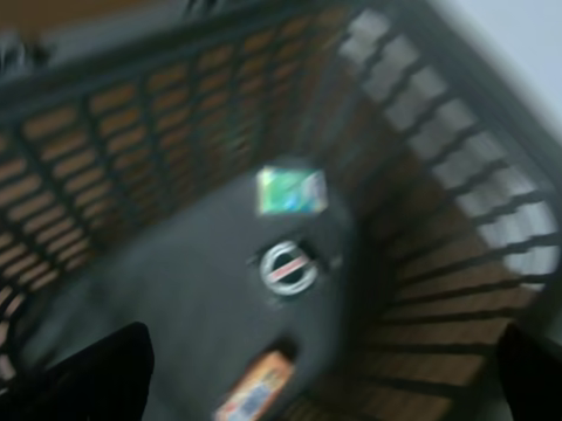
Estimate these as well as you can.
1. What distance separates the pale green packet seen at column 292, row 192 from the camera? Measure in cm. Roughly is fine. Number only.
44
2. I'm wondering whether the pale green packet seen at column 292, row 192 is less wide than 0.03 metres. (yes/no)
no
